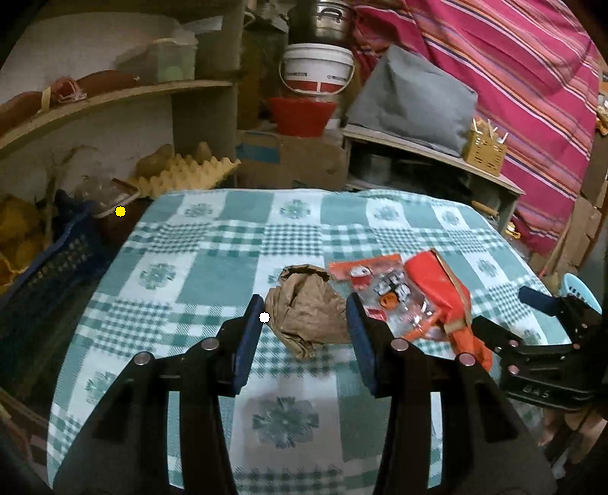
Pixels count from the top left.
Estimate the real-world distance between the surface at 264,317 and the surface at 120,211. 42.6 centimetres
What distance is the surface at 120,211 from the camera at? 35.2 centimetres
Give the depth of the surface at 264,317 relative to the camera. 11.4 centimetres
